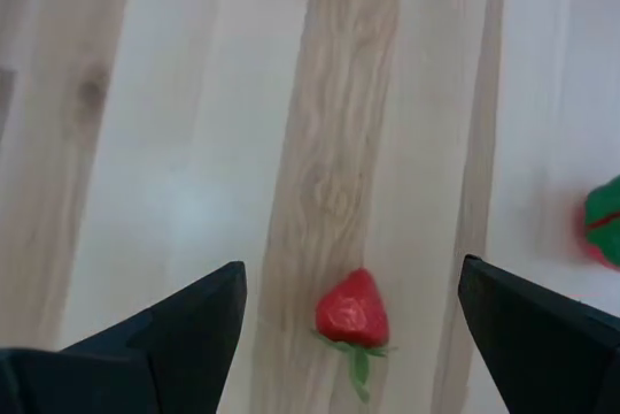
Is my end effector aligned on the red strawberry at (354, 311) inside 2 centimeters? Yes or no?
no

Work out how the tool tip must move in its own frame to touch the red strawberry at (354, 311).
0.5 centimeters to the right, then 3.3 centimeters down, then 3.1 centimeters forward

